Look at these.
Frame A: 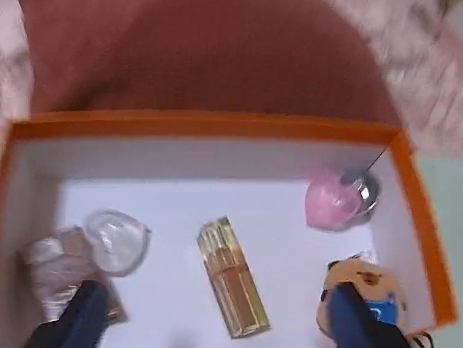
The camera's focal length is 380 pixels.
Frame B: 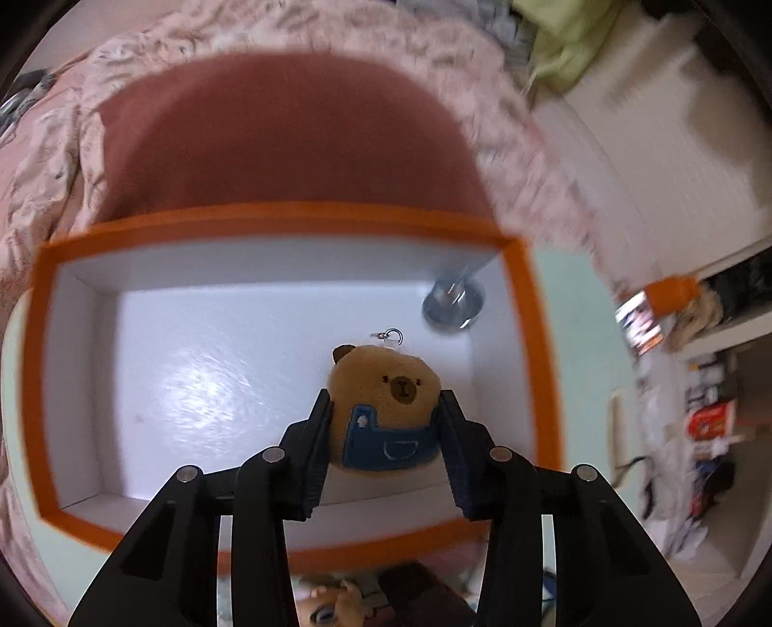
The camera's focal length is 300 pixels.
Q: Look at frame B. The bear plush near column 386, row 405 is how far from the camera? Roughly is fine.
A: 4 inches
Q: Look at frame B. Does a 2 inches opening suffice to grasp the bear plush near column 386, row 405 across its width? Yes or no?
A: yes
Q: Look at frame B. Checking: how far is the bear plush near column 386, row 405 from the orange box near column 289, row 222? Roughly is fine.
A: 3 inches
